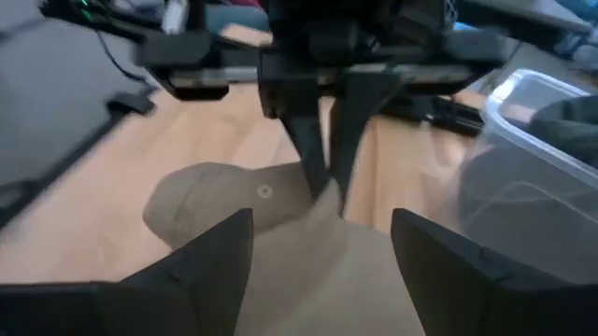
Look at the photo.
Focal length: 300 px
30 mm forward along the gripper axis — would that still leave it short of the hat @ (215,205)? Yes
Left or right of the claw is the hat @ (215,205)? Going by the photo, left.
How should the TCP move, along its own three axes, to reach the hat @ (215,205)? It's 57 mm to the left, 22 mm down and 55 mm forward in the gripper's frame.
